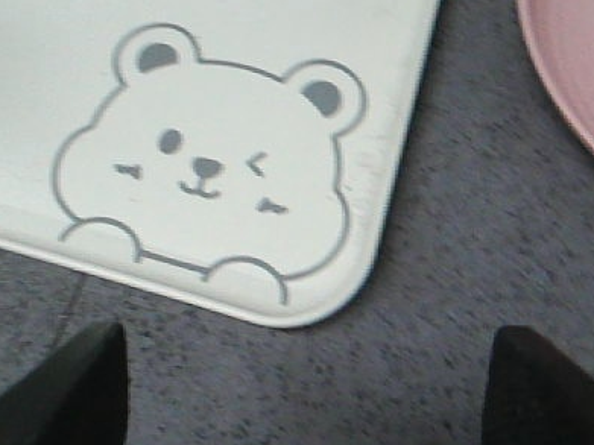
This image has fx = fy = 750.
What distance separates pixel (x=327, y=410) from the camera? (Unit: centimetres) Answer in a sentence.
From the viewpoint of this photo, pixel (x=327, y=410) is 26.2cm away.
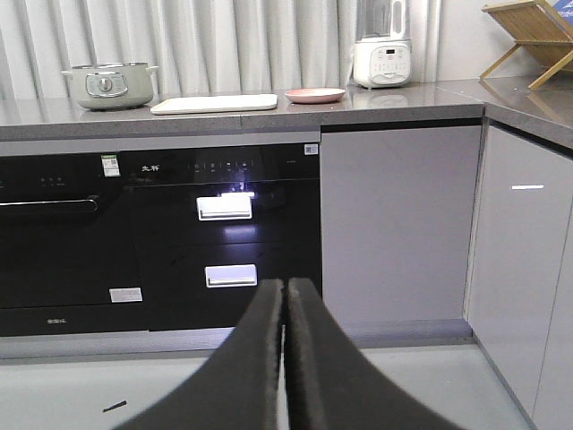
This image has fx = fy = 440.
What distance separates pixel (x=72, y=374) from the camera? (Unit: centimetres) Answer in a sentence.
From the viewpoint of this photo, pixel (x=72, y=374) is 150.7cm away.
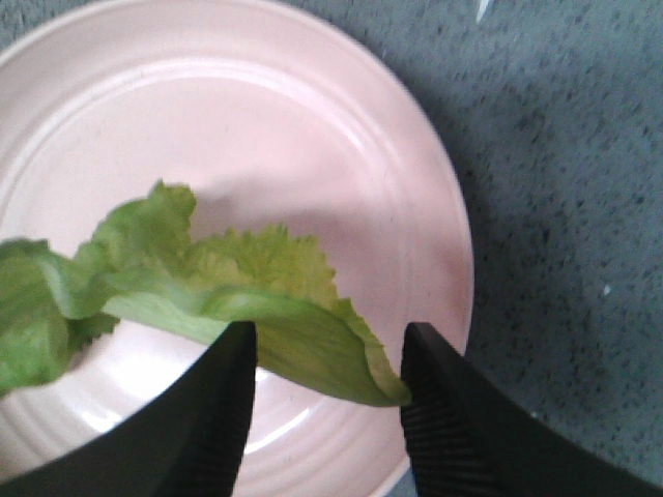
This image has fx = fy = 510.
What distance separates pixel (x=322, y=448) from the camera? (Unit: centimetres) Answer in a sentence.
From the viewpoint of this photo, pixel (x=322, y=448) is 18.0cm away.
